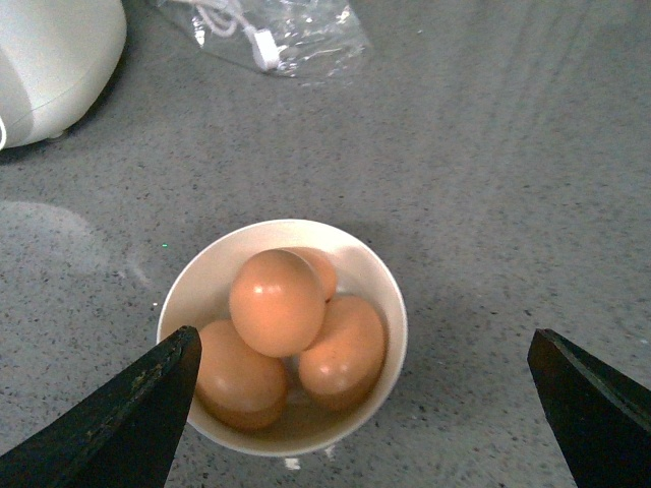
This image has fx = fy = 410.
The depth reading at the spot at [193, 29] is 15.8 inches.
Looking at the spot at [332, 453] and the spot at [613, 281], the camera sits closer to the spot at [332, 453].
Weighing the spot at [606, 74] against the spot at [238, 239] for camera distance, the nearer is the spot at [238, 239].
